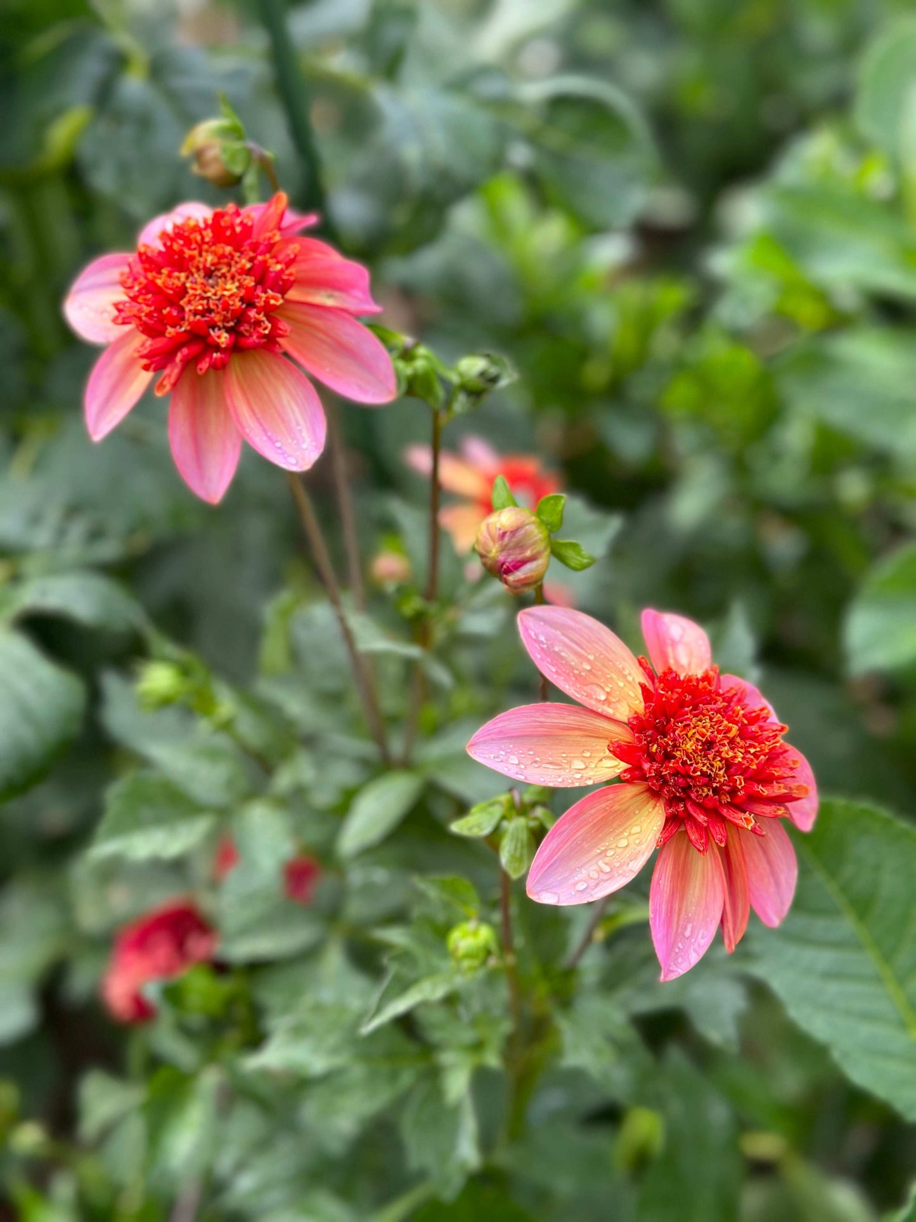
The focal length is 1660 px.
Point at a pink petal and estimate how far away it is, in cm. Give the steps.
Location: (549, 746)
Endpoints: (469, 742), (631, 741)
Apparent span = sqrt((631 - 469)^2 + (742 - 741)^2) = 162 px
True span ≈ 3.4 cm
Depth = focal length * true span / apparent span = 1660 * 3.4 / 162 = 34.8 cm
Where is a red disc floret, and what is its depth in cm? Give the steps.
Location: (709, 755)
Endpoints: (640, 663), (780, 817)
Apparent span = sqrt((780 - 640)^2 + (817 - 663)^2) = 208 px
True span ≈ 4.4 cm
Depth = focal length * true span / apparent span = 1660 * 4.4 / 208 = 35.1 cm
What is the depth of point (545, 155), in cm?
59.6
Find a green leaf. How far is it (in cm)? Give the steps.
Location: (149, 820)
Endpoints: (99, 824), (215, 817)
Apparent span = sqrt((215 - 99)^2 + (824 - 817)^2) = 116 px
True span ≈ 3.3 cm
Depth = focal length * true span / apparent span = 1660 * 3.3 / 116 = 47.2 cm
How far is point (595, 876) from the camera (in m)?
0.34
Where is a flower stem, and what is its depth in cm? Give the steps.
Location: (338, 611)
Endpoints: (292, 472), (387, 763)
Apparent span = sqrt((387 - 292)^2 + (763 - 472)^2) = 306 px
True span ≈ 7.8 cm
Depth = focal length * true span / apparent span = 1660 * 7.8 / 306 = 42.3 cm
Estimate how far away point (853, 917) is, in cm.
43.3
